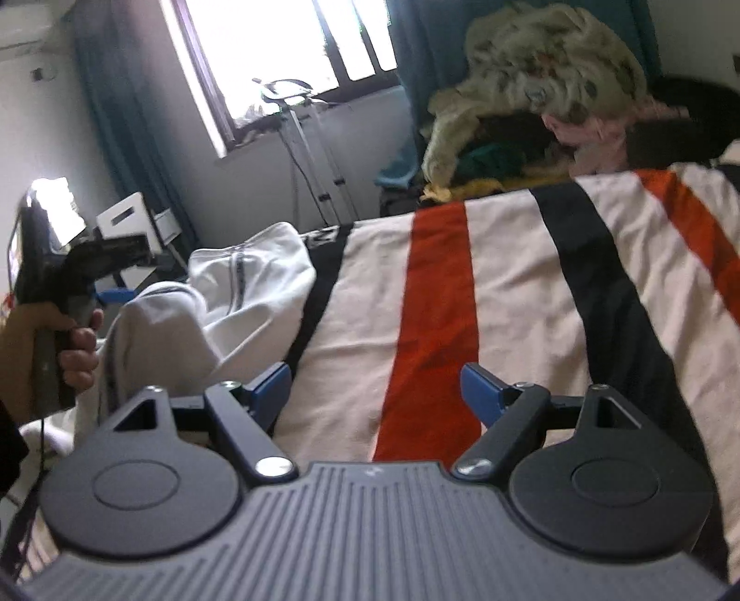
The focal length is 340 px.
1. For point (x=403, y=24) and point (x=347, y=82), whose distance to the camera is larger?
Point (x=347, y=82).
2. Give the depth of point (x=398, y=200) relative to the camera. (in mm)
1271 millimetres.
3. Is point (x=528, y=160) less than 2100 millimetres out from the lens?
Yep.
